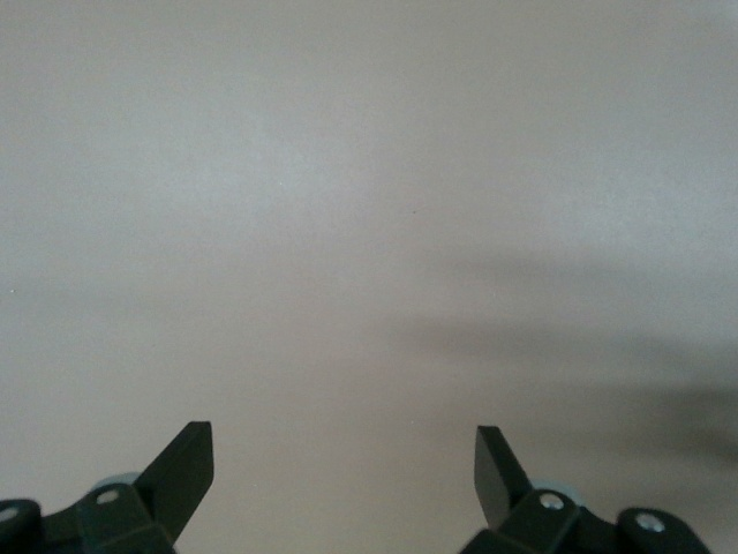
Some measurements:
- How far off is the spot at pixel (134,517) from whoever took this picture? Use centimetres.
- 9.9 cm
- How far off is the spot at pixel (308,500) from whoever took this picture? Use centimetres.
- 60.3 cm
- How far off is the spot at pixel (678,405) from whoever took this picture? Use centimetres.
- 56.6 cm
